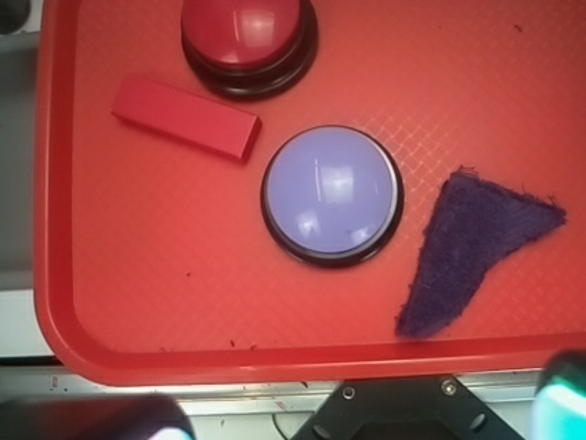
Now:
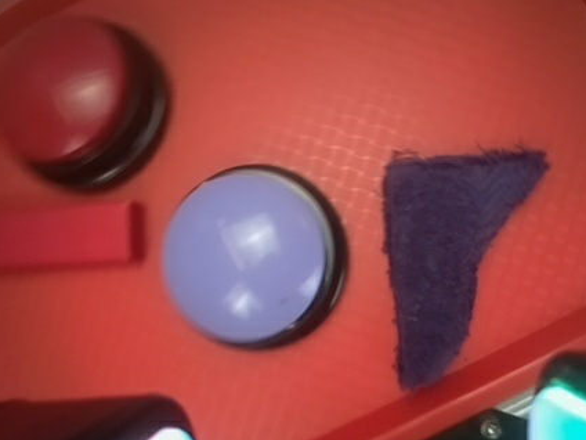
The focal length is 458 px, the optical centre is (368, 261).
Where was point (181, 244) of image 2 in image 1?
[289, 162]
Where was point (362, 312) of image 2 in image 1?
[389, 269]
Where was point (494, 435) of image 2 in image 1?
[449, 392]
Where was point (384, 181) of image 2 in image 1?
[445, 183]
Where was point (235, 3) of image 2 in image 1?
[390, 9]
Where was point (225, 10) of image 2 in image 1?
[381, 11]
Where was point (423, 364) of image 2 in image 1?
[417, 324]
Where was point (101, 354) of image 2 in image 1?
[182, 218]
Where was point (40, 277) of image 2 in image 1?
[160, 142]
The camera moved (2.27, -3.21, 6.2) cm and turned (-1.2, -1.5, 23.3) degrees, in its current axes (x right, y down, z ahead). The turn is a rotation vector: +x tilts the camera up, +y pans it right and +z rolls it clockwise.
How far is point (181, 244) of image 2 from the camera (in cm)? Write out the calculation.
Same point in image 1: (289, 162)
Lens distortion: small
Without the rotation = (289, 162) rotated by (1.2, 1.5, -23.3) degrees = (266, 190)
Disparity in x = 266 − 181 = 85 px
Pixels from centre = 266 − 368 = -102 px
Depth = (focal length × move right − pixels from centre × move ahead) ÷ disparity = (458 × 2.27 − (-102) × 6.2) ÷ 85 = (1039.66 − (-632.4)) ÷ 85 = 1672.06 ÷ 85 = 19.7 cm
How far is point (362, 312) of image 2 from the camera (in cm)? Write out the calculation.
Same point in image 1: (389, 269)
Lens distortion: small
Without the rotation = (389, 269) rotated by (1.2, 1.5, -23.3) degrees = (400, 248)
Disparity in y = 248 − 312 = -64 px
Pixels from centre = 248 − 261 = -13 px
Depth = (focal length × move down − pixels from centre × move ahead) ÷ disparity = (458 × (-3.21) − (-13) × 6.2) ÷ (-64) = (-1470.18 − (-80.6)) ÷ (-64) = -1389.58 ÷ (-64) = 21.7 cm
